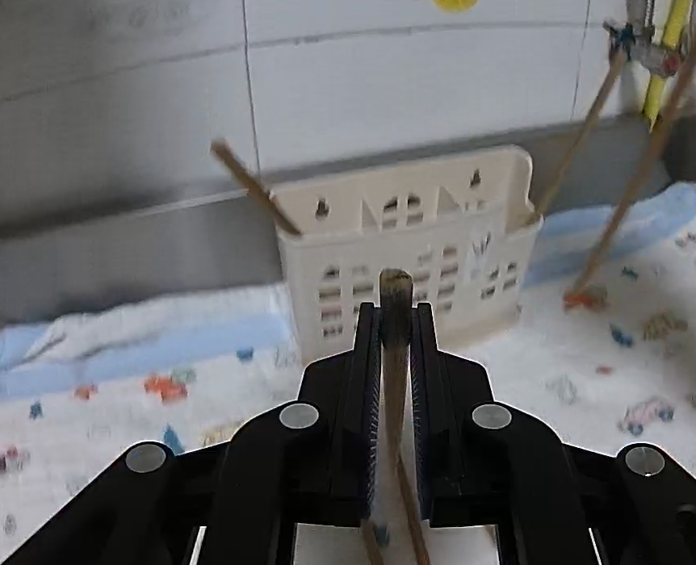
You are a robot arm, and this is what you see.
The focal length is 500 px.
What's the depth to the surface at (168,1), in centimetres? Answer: 29.7 cm
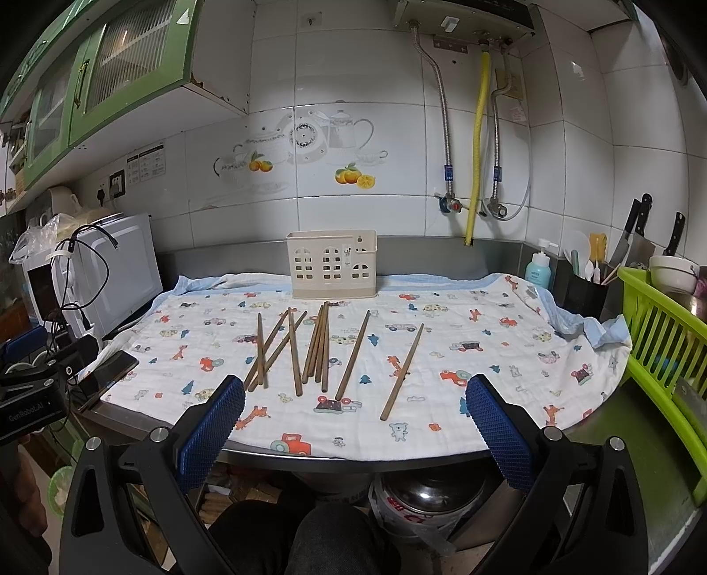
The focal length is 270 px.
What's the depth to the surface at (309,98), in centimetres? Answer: 54.3 cm
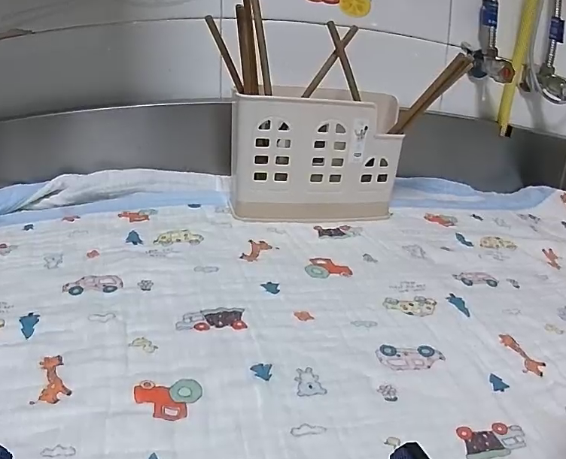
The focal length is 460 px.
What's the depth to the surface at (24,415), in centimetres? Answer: 24.4 cm
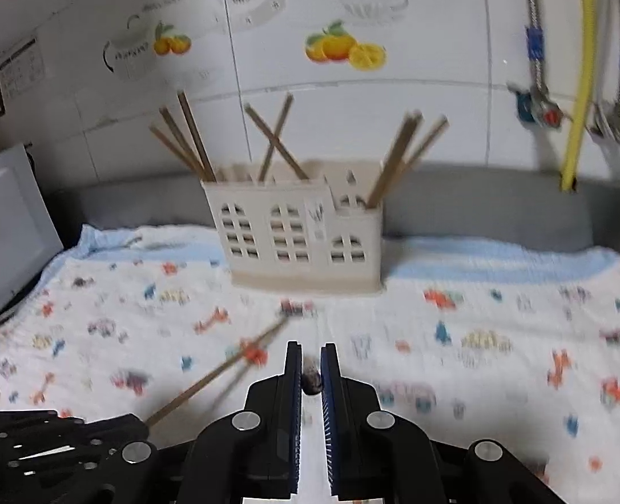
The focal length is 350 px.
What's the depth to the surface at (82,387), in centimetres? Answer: 31.5 cm
